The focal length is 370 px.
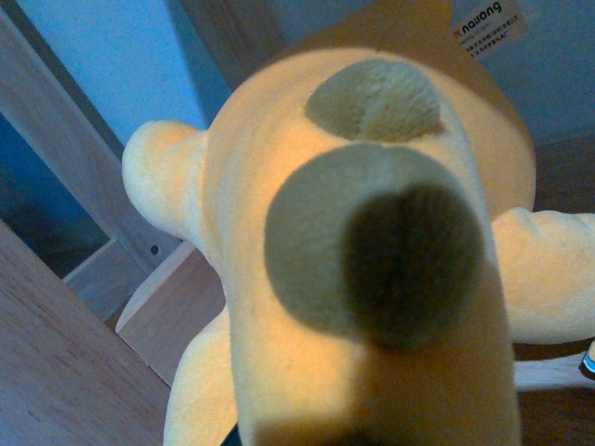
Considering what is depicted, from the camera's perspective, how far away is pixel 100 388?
0.16 metres

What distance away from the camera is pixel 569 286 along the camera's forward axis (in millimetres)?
101

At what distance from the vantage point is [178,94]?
1.451 feet

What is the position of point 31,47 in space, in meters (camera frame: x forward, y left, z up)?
(0.425, 0.309, 0.208)

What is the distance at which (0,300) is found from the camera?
13.7 cm

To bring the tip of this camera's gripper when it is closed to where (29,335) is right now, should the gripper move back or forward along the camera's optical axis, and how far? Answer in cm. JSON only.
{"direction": "forward", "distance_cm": 4.3}

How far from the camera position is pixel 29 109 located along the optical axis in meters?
0.42

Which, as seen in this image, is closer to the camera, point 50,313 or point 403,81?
point 403,81

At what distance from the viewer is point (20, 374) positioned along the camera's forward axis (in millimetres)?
140

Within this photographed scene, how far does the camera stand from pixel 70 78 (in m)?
0.46

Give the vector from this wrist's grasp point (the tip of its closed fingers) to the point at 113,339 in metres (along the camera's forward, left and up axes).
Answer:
(0.067, 0.092, -0.029)

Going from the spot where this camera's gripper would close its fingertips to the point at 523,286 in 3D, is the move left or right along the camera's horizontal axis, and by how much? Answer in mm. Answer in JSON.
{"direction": "right", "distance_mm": 55}

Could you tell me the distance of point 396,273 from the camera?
0.05m

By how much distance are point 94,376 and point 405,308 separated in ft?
0.52

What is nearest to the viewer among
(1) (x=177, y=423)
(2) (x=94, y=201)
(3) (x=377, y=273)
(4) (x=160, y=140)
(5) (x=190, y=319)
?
(3) (x=377, y=273)

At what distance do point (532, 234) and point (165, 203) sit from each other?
11.5cm

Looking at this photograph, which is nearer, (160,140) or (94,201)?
(160,140)

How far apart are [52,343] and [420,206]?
16.0cm

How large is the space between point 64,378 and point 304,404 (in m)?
0.14

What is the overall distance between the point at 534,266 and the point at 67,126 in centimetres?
50.1

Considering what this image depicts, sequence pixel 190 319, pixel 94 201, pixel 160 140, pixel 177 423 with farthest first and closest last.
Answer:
pixel 94 201 → pixel 190 319 → pixel 160 140 → pixel 177 423

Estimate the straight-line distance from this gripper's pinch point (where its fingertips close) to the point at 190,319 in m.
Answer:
0.13

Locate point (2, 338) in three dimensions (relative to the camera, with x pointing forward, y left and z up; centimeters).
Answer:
(13.7, 11.0, -4.2)

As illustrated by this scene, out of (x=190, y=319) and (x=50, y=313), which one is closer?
(x=50, y=313)

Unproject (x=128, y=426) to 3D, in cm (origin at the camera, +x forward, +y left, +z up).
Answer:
(16.8, 7.7, -9.2)

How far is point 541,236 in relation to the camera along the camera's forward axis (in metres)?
0.10

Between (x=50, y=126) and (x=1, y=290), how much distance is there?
1.213 ft
